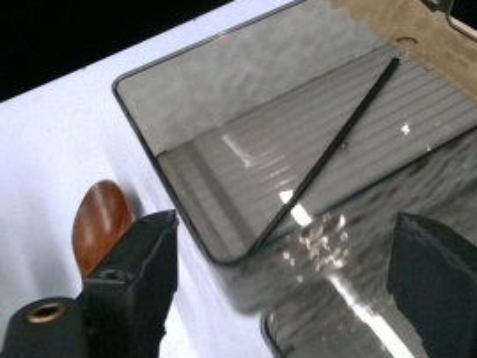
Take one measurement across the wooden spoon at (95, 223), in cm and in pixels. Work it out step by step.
True span ≈ 4.9 cm
Opposite edges: (73, 250), (121, 194)
Span in pixels = √((121 - 73)² + (250 - 194)²) = 74 px
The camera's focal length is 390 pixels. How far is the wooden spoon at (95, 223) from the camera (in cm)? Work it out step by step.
Distance from the camera = focal length × true span / span in pixels = 390 × 4.9 / 74 = 25.8 cm
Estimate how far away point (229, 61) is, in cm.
27.8
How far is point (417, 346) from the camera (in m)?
0.21
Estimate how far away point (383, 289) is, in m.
0.23
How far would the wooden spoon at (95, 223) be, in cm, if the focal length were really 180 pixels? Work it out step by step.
Distance from the camera = focal length × true span / span in pixels = 180 × 4.9 / 74 = 11.9 cm
